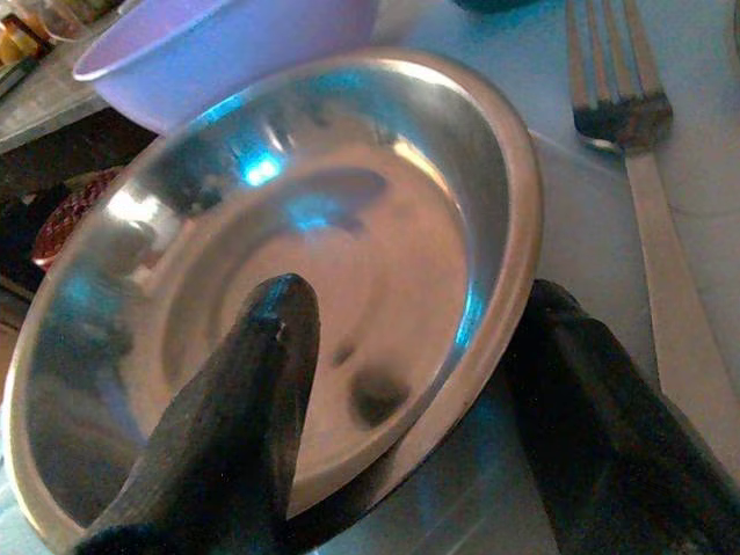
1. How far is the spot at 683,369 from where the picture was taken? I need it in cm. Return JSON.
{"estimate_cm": 8}
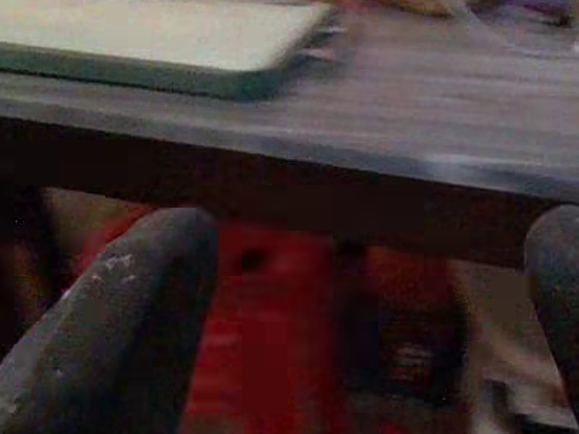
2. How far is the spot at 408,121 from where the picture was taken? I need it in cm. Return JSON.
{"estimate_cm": 39}
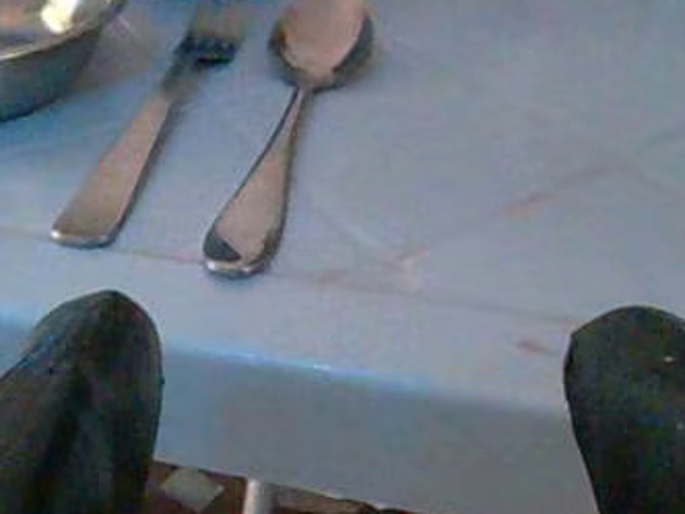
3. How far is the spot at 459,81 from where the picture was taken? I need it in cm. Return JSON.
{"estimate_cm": 31}
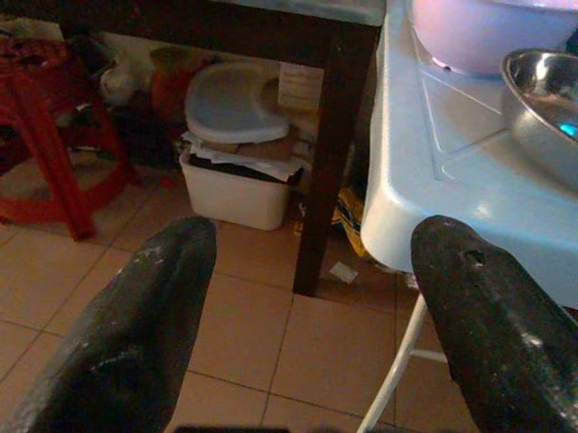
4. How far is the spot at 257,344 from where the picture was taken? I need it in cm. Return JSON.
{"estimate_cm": 85}
